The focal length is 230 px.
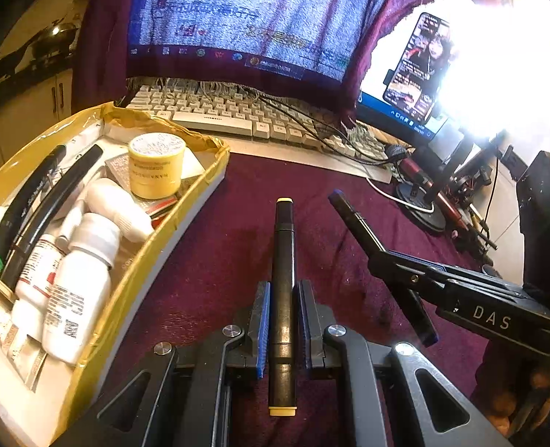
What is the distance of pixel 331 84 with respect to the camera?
31.7cm

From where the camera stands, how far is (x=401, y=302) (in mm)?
132

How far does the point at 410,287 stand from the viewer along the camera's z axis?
114 millimetres

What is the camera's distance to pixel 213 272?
147 mm

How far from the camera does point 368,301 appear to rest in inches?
6.49

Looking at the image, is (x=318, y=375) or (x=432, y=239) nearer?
(x=318, y=375)

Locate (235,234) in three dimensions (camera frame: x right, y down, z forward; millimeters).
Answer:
(-31, 8, 176)

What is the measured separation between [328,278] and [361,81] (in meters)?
0.293

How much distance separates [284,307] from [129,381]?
80mm

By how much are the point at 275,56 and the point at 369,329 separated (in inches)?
14.60

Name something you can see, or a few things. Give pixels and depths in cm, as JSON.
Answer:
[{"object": "round yellow tub", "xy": [156, 165], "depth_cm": 11.9}, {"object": "shallow yellow-taped box", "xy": [140, 272], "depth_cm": 9.9}, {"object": "black yellow-capped marker", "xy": [284, 272], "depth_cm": 12.4}]

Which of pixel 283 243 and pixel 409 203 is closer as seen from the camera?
pixel 283 243

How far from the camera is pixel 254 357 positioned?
6.7cm

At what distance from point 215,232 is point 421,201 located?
0.303 metres

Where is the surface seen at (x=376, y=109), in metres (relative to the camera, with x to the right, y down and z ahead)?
(0.204, -0.234, 0.379)

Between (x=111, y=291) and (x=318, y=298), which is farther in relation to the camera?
(x=318, y=298)

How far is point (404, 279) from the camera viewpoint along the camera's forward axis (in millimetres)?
119

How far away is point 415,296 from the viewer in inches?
4.92
